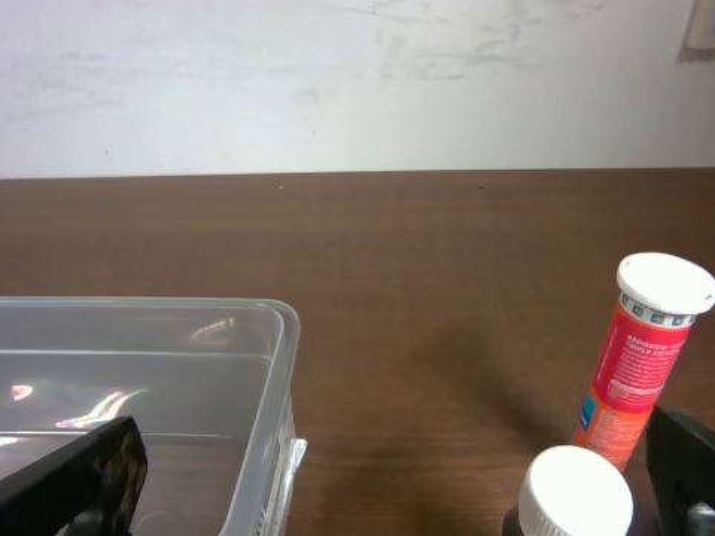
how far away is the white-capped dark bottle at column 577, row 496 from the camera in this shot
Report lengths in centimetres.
13.3 cm
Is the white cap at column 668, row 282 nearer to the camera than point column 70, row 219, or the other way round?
the white cap at column 668, row 282
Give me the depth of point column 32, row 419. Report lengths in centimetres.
28.6 cm
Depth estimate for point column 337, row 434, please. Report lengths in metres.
0.284 m
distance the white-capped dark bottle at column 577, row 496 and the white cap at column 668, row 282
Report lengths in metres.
0.087 m
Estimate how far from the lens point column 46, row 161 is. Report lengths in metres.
0.623 m
